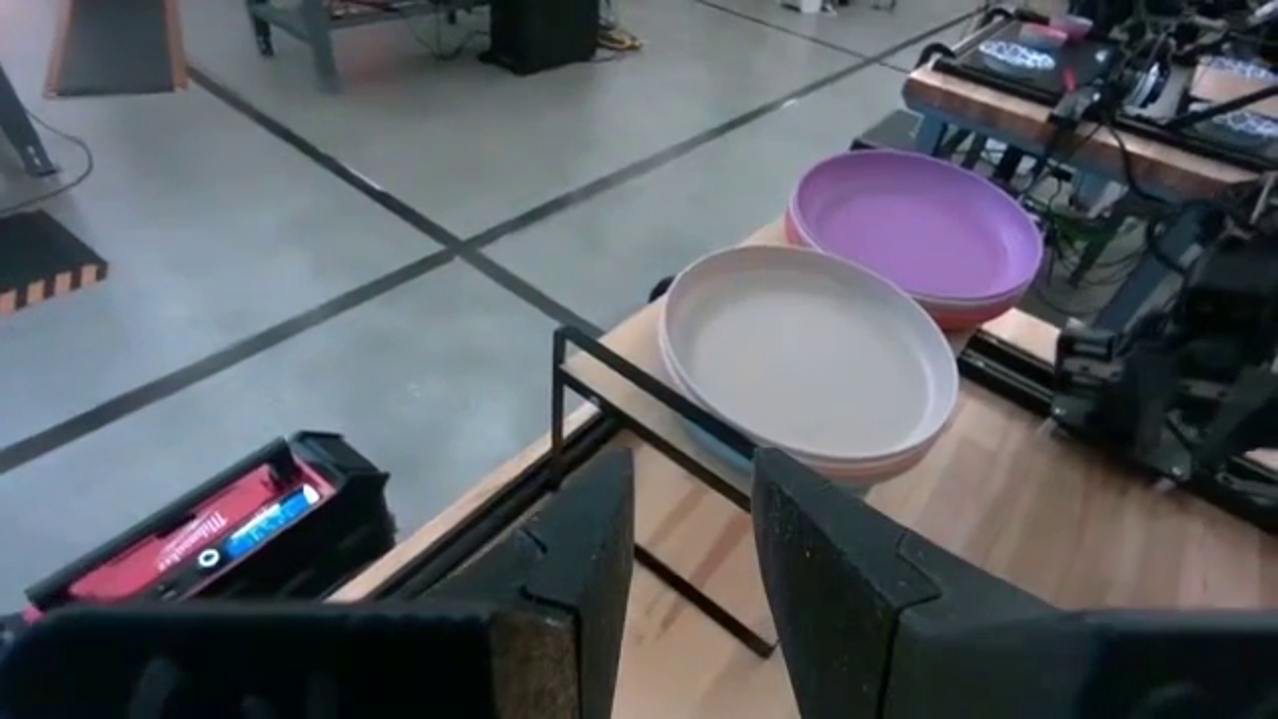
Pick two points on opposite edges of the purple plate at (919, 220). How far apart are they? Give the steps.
Real size ~ 19.9 cm
Edges: (808, 169), (1034, 277)
Size in pixels = sqrt((1034 - 808)**2 + (277 - 169)**2) = 250 px
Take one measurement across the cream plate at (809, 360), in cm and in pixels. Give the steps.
Real size ~ 18.5 cm
Edges: (674, 287), (947, 424)
Size in pixels = sqrt((947 - 674)**2 + (424 - 287)**2) = 305 px
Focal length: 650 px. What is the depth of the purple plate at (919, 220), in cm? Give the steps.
Depth = focal length * real size / size in pixels = 650 * 19.9 / 250 = 51.7 cm
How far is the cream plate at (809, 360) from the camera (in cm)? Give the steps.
Depth = focal length * real size / size in pixels = 650 * 18.5 / 305 = 39.4 cm
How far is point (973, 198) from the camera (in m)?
0.562
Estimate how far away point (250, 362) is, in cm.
175.3
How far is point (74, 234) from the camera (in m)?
2.060
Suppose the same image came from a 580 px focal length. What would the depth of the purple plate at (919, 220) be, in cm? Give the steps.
Depth = focal length * real size / size in pixels = 580 * 19.9 / 250 = 46.2 cm
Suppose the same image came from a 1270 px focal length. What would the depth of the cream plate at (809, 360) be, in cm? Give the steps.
Depth = focal length * real size / size in pixels = 1270 * 18.5 / 305 = 77.0 cm
